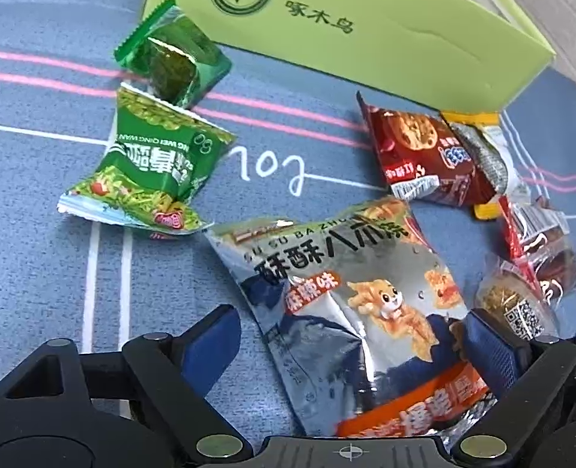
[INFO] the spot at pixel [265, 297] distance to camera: 15 cm.
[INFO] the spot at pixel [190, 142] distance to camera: 17 cm.
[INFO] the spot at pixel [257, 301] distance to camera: 15 cm.
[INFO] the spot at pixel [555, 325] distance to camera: 21 cm.
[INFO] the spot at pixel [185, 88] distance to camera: 20 cm.
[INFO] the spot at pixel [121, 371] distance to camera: 9 cm.
